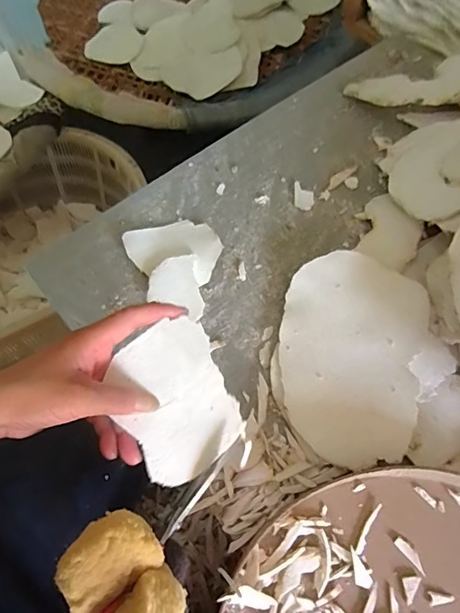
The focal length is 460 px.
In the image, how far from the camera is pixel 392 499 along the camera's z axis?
377 millimetres

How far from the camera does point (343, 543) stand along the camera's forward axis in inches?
14.30

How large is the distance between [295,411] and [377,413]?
70 millimetres

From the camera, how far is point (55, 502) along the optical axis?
1.312ft

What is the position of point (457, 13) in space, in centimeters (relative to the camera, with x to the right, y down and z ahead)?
(29.0, -37.1, 65.0)

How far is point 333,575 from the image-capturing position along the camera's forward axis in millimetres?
353

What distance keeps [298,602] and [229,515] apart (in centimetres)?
8.4

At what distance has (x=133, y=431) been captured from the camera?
32.0 cm

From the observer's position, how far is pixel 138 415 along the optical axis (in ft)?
1.06

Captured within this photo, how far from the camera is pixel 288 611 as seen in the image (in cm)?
34.0

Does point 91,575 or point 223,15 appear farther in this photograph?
point 223,15

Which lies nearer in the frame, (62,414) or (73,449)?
(62,414)

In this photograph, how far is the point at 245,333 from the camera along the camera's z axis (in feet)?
1.50

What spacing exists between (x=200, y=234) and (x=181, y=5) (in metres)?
0.88

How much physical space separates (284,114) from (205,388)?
403mm

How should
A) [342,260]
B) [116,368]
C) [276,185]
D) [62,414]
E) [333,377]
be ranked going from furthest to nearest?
[276,185], [342,260], [333,377], [116,368], [62,414]

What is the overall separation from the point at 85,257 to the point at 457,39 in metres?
0.58

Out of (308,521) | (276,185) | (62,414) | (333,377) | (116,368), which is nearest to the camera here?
(62,414)

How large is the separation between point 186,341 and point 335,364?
0.15 meters

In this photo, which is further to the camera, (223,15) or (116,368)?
(223,15)

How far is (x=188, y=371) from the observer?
337 millimetres

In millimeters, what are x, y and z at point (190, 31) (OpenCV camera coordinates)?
(-89, -583, 1035)

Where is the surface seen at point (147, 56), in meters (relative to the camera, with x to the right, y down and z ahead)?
(-0.180, -0.529, 1.023)
